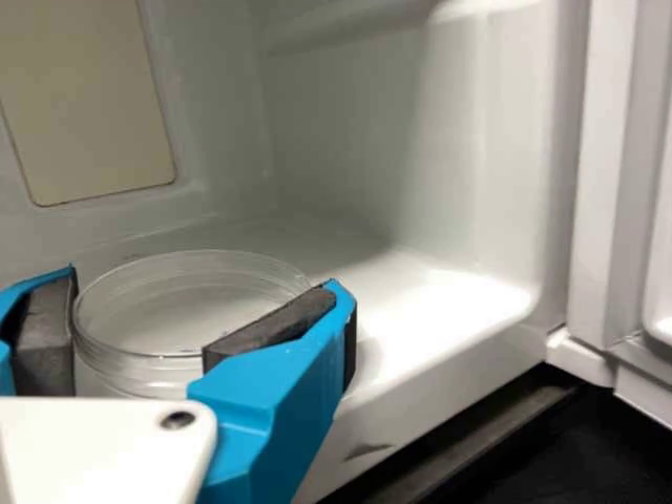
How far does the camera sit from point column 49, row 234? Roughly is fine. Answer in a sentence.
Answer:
In camera coordinates, point column 49, row 234 has a depth of 36 cm.
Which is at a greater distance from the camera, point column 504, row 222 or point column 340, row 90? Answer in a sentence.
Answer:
Between point column 504, row 222 and point column 340, row 90, the greater distance from the camera belongs to point column 340, row 90.
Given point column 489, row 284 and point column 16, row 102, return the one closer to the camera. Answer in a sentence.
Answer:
Depth-wise, of point column 489, row 284 and point column 16, row 102, the nearer is point column 489, row 284.
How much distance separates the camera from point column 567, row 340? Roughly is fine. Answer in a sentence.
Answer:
The distance between the lens and point column 567, row 340 is 22 cm.
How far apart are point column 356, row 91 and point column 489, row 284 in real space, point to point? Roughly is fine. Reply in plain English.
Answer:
Straight-line distance, point column 356, row 91 to point column 489, row 284: 14 cm.
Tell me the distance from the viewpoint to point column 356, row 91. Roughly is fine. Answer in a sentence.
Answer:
Looking through the camera, point column 356, row 91 is about 29 cm away.
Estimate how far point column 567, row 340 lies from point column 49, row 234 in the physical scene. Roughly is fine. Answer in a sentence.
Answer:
Point column 49, row 234 and point column 567, row 340 are 35 cm apart.
